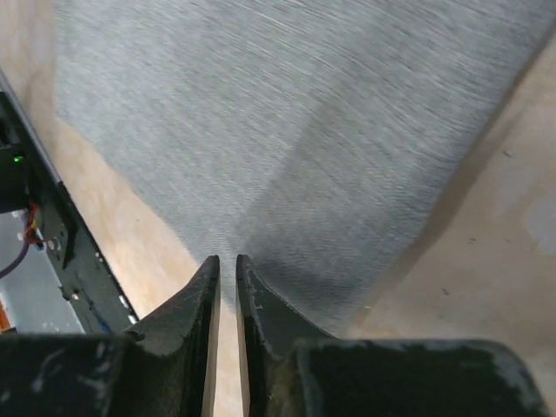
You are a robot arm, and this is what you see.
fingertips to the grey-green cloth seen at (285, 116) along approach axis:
3 centimetres.
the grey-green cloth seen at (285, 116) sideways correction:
2 centimetres right.
